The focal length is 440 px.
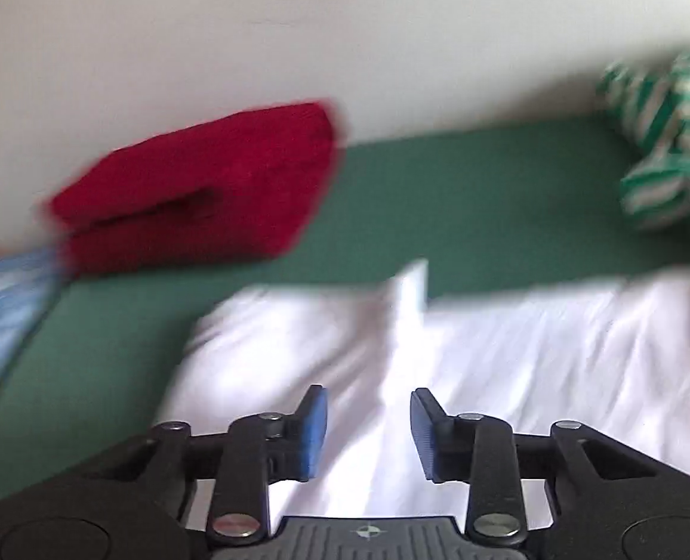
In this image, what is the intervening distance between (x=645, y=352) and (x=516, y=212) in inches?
5.99

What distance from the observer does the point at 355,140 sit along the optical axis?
0.464 meters

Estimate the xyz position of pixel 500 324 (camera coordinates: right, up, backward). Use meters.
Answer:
(0.088, -0.025, -0.238)

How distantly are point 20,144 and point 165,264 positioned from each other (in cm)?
48.6

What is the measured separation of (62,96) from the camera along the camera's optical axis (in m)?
0.512

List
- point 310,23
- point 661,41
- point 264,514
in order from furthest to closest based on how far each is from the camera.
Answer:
point 310,23 > point 661,41 > point 264,514

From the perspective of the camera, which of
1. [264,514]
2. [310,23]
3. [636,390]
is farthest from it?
[310,23]

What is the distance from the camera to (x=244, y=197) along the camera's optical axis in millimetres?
346

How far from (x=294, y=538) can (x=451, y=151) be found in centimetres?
39.7

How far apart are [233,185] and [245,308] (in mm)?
105

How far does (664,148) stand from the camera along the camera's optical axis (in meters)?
0.240

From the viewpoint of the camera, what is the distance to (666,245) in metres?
0.233

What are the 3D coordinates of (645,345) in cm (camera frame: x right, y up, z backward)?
(15.6, -3.4, -19.0)

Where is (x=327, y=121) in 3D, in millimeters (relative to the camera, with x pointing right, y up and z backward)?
(-17, 153, -407)

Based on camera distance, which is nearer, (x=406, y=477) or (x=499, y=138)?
(x=406, y=477)

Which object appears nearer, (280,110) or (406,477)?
(406,477)

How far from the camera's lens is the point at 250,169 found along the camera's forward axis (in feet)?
1.143

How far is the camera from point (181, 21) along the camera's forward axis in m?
0.405

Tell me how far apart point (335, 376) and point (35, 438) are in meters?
0.305

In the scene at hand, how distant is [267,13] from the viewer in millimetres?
383

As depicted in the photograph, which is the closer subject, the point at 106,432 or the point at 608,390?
the point at 608,390

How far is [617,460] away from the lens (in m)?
0.066

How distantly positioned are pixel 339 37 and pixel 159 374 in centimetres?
34.6
